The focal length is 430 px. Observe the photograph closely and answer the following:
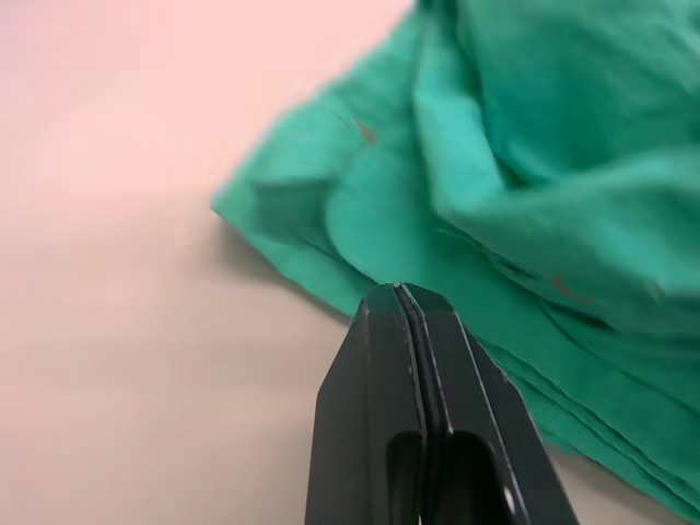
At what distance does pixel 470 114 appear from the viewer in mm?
135

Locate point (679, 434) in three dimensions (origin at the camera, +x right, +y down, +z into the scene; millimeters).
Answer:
(79, 42, 102)

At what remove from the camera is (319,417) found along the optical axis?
6.9 cm

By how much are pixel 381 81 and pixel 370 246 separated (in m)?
0.065

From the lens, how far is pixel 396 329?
71 mm

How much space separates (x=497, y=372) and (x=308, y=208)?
82 millimetres

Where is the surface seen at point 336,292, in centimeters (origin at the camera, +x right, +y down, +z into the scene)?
(-0.4, 0.9, 12.5)

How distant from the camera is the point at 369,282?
0.123m

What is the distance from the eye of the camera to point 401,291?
0.084 m

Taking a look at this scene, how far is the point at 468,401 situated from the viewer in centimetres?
6.0

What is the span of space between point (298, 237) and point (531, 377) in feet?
0.249

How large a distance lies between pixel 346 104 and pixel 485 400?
0.381ft

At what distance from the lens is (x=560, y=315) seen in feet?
0.376

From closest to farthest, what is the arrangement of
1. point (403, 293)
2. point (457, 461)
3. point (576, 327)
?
point (457, 461), point (403, 293), point (576, 327)

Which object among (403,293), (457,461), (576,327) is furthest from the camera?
(576,327)

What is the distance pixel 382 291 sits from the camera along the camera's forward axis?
8.4 centimetres

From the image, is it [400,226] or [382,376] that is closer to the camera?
[382,376]

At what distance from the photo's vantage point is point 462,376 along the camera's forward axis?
64 millimetres

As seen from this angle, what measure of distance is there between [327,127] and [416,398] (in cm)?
10.5

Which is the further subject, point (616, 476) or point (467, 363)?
point (616, 476)

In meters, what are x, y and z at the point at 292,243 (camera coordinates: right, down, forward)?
(-0.018, -0.006, 0.131)

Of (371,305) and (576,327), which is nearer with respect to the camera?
(371,305)

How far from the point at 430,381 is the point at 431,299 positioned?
0.021m
